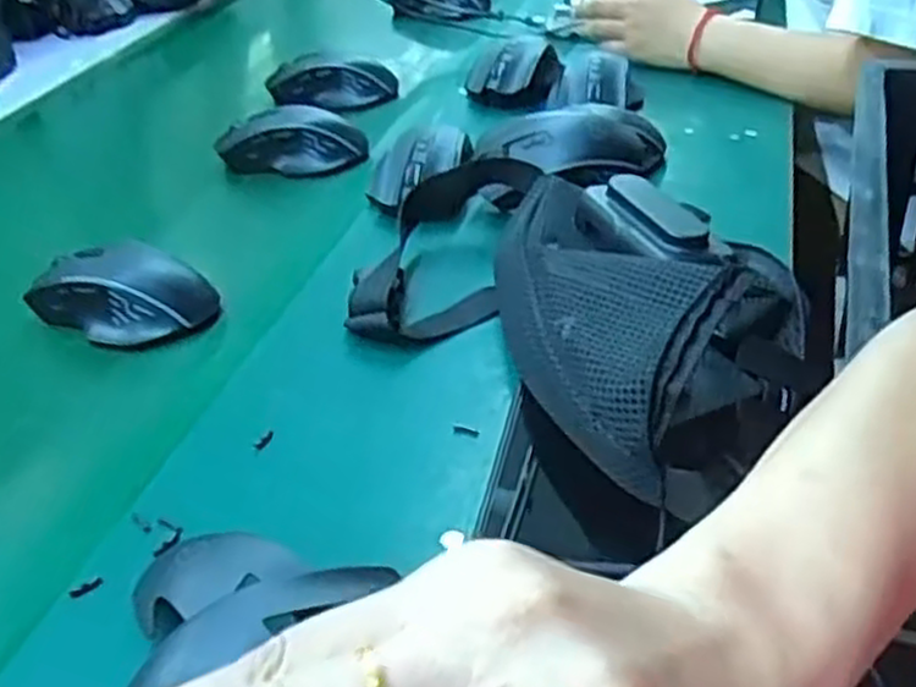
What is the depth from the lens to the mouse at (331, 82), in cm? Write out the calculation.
Opposite edges: (266, 79), (398, 96)
Physical span parallel to the image plane ≈ 12.2 cm
Span in the image = sqrt((398 - 266)^2 + (96 - 79)^2) = 133 px
Focal length ≈ 920 px
Depth = focal length * physical span / span in the image = 920 * 12.2 / 133 = 84.4 cm
